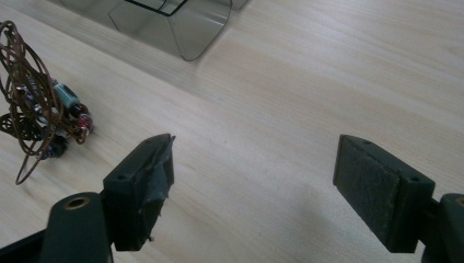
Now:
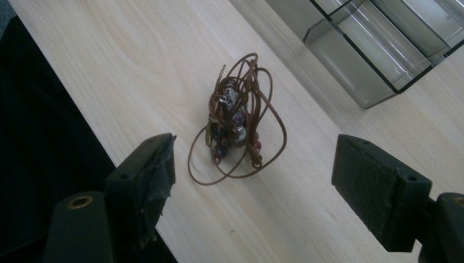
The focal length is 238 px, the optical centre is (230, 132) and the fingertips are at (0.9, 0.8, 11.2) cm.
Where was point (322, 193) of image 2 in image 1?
[178, 151]
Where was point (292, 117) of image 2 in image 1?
[130, 95]
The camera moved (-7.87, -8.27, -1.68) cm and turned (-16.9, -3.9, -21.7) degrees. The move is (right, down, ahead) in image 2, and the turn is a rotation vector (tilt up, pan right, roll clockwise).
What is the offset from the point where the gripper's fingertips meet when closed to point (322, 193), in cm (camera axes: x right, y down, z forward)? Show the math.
Same point in image 1: (178, 151)
Lens distortion: small
Without the rotation = (178, 151) rotated by (16.9, 3.9, 21.7) degrees = (203, 64)
Parallax in y = 64 − 193 = -129 px
Pixels from centre = 64 − 132 = -68 px
Depth = (focal length × move down − pixels from centre × move ahead) ÷ parallax = (238 × (-8.27) − (-68) × (-1.68)) ÷ (-129) = (-1968.26 − 114.24) ÷ (-129) = -2082.5 ÷ (-129) = 16.1 cm
Right of the camera = (x − centre x) × depth ÷ focal length = (322 − 230) × 16.1 ÷ 238 = 6.2 cm
Down from the camera = (y − centre y) × depth ÷ focal length = (193 − 132) × 16.1 ÷ 238 = 4.1 cm
Offset = (right, down, depth) − fingertips = (6.2, 4.1, 16.1) − (0.9, 0.8, 11.2) = (5.3, 3.3, 4.9) cm
Is that point where the fingertips would close? no
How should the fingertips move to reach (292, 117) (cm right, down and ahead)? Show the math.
Same point in image 1: (130, 95)
Lens distortion: small
Without the rotation = (130, 95) rotated by (16.9, 3.9, 21.7) degrees = (174, -15)
Parallax in y = -15 − 117 = -132 px
Pixels from centre = -15 − 132 = -147 px
Depth = (focal length × move down − pixels from centre × move ahead) ÷ parallax = (238 × (-8.27) − (-147) × (-1.68)) ÷ (-132) = (-1968.26 − 246.96) ÷ (-132) = -2215.22 ÷ (-132) = 16.8 cm
Right of the camera = (x − centre x) × depth ÷ focal length = (292 − 230) × 16.8 ÷ 238 = 4.4 cm
Down from the camera = (y − centre y) × depth ÷ focal length = (117 − 132) × 16.8 ÷ 238 = -1.1 cm
Offset = (right, down, depth) − fingertips = (4.4, -1.1, 16.8) − (0.9, 0.8, 11.2) = (3.5, -1.9, 5.6) cm
Is that point where the fingertips would close? no
